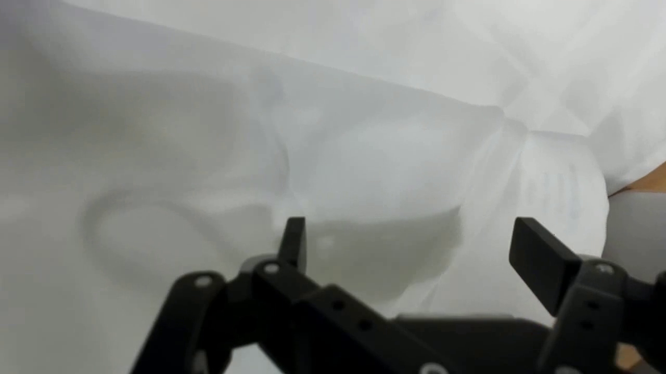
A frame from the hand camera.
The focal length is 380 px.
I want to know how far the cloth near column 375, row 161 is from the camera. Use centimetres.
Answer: 22.6 cm, roughly.
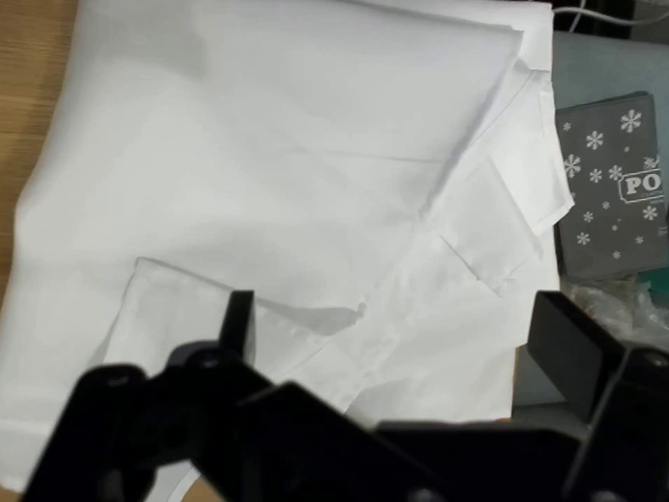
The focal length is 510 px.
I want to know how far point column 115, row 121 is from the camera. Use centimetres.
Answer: 32.2 cm, roughly.
